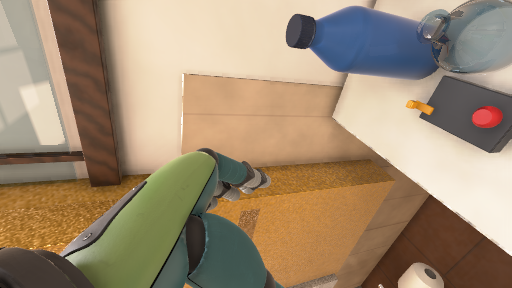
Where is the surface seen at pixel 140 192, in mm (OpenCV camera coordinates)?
(-49, 20, 98)

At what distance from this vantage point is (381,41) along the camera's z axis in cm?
35.2

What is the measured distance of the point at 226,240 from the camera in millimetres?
94

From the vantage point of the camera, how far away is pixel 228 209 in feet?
1.938

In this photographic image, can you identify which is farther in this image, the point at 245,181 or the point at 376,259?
the point at 376,259

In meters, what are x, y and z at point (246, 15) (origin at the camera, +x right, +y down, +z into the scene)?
(-0.020, -0.266, 0.481)

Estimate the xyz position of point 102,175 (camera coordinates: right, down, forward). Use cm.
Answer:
(-34.9, 7.2, 52.8)

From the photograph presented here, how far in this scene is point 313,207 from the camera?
718 millimetres

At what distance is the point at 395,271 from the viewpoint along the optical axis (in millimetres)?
1466

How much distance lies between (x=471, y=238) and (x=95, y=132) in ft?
5.114

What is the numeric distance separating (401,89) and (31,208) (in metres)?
0.795

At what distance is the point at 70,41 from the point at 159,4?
0.160m

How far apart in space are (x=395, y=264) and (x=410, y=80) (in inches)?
56.96

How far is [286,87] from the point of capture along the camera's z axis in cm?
60.0

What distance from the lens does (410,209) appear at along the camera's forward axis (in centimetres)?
128.5

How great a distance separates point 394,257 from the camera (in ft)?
4.823

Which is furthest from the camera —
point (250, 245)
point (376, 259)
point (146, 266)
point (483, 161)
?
point (376, 259)

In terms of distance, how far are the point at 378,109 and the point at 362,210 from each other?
44.3cm

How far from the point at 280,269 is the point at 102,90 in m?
0.812

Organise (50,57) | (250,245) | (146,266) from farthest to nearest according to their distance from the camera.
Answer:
(50,57) > (250,245) > (146,266)

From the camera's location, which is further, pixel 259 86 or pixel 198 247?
pixel 259 86

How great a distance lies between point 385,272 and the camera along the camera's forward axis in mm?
1533

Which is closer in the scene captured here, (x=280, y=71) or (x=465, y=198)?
(x=465, y=198)
